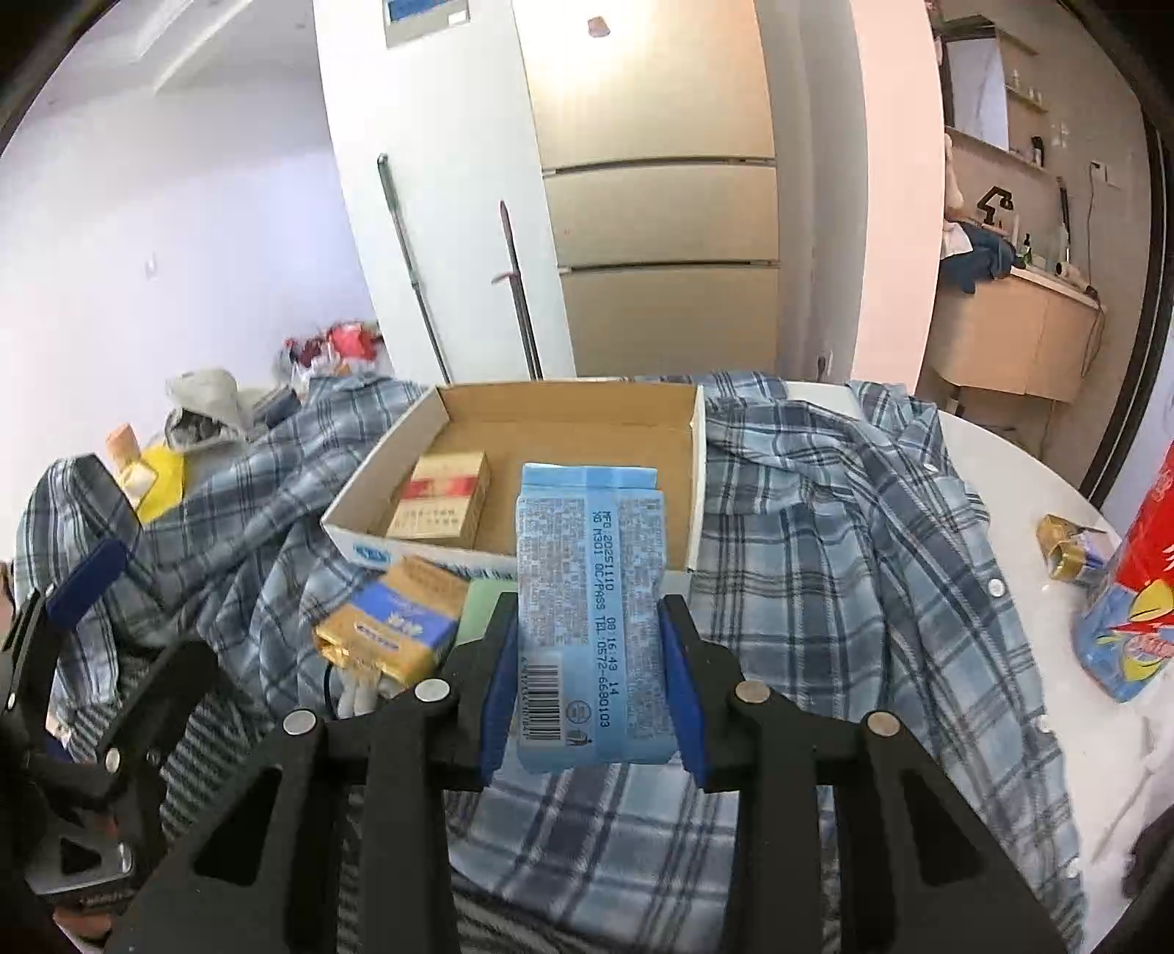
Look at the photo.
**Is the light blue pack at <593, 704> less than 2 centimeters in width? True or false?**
false

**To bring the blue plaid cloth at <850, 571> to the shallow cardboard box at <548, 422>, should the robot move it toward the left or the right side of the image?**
left

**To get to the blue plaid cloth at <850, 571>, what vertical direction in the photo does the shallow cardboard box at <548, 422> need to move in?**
down

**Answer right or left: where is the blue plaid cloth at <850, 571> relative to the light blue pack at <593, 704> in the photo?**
right

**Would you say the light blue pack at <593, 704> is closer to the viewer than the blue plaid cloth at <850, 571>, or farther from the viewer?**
closer

